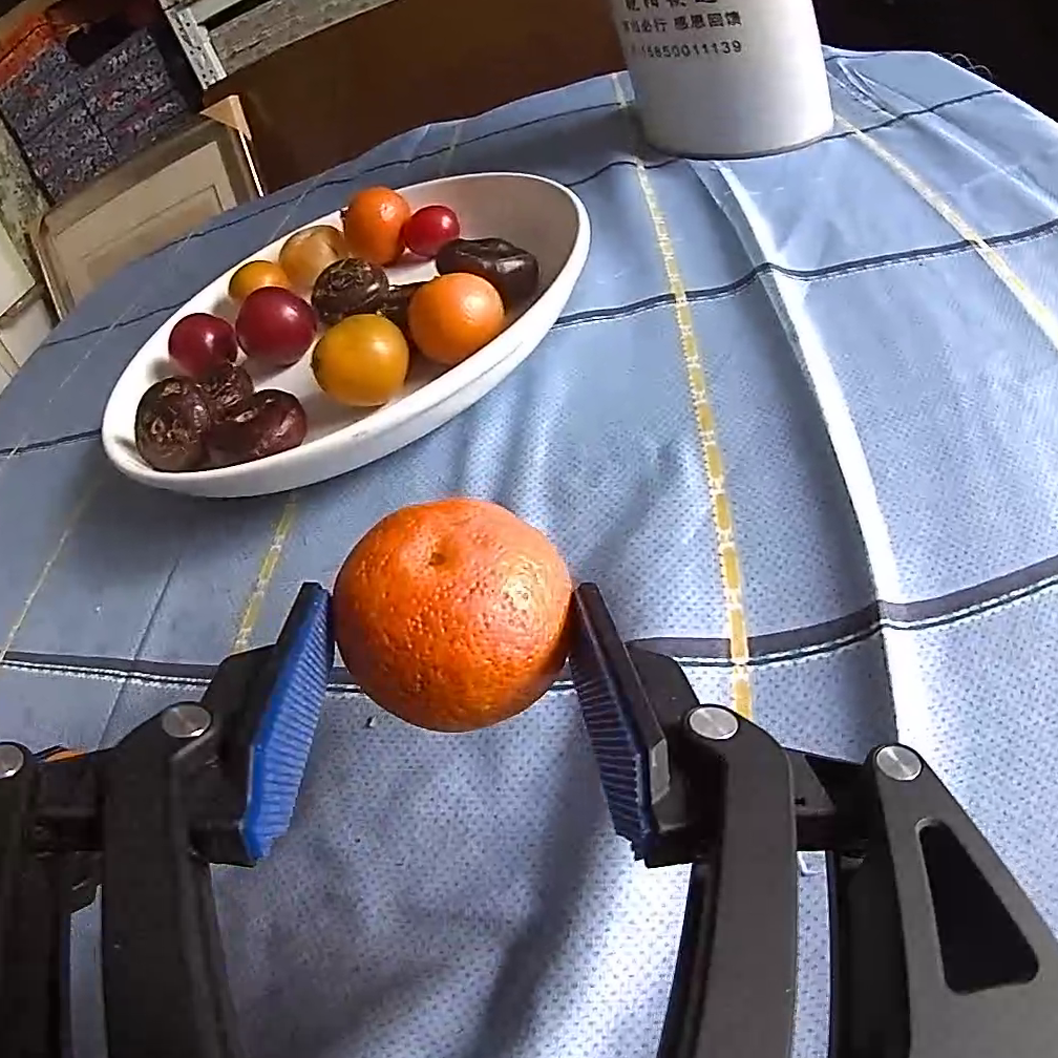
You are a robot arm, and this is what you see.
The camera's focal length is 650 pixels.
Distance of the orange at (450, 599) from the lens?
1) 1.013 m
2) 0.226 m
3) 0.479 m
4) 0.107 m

4)

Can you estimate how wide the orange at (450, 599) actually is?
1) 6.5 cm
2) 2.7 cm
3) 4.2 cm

3)

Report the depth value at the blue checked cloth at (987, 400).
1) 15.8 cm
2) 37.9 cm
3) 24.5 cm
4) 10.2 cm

1)

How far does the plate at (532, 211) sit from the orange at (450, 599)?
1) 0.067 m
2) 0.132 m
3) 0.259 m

3)

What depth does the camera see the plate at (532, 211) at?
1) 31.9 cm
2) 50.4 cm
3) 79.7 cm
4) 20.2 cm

1)

